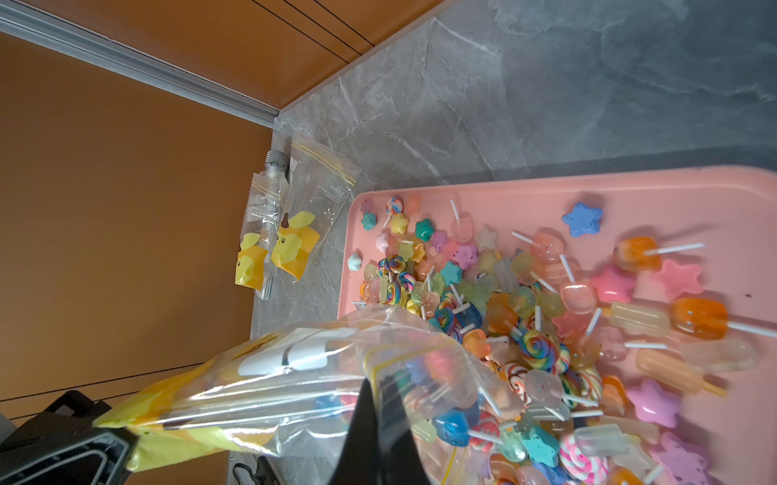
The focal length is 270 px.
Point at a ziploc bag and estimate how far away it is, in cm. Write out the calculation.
Pixel: (322, 174)
Edges: (278, 266), (329, 148)
Span in the image = √((329 - 278)² + (266 - 148)²) = 129 px
Physical span ≈ 19.8 cm
Distance = focal length × physical span / span in the image = 270 × 19.8 / 129 = 41.4 cm
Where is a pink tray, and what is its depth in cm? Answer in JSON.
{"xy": [637, 204], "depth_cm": 18.1}
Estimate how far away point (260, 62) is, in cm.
54.4
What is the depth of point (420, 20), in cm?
36.7
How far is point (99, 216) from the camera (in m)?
0.534
